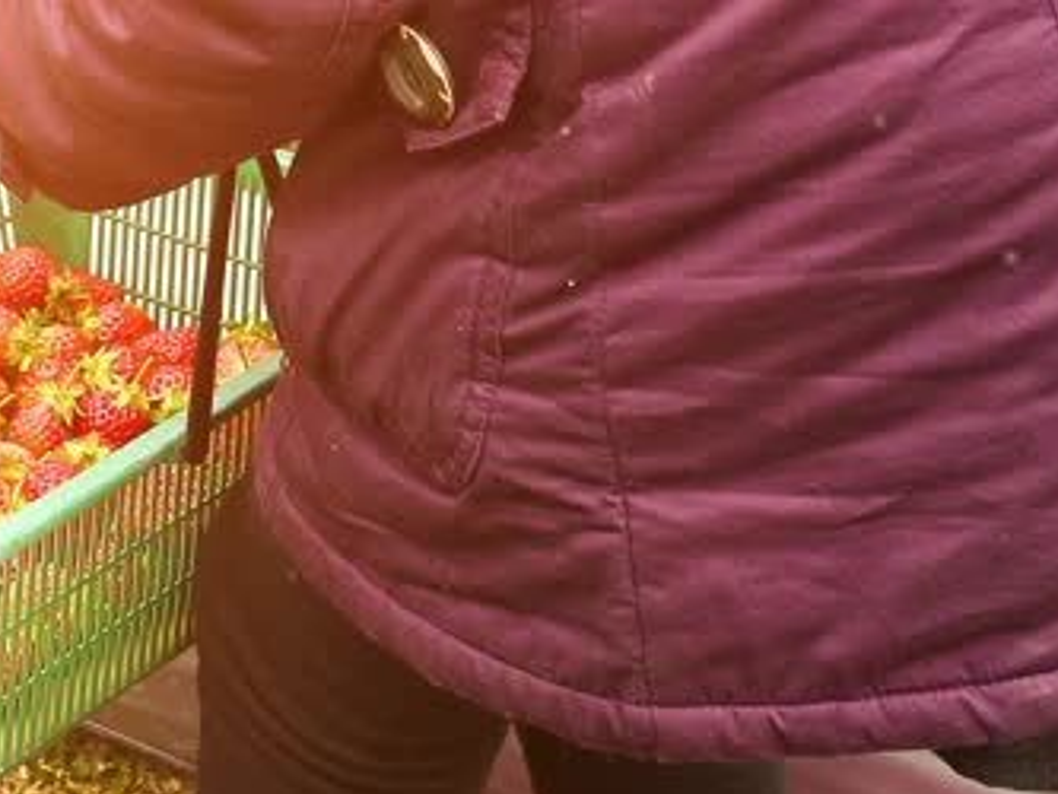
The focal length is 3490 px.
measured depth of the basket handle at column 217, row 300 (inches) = 47.7
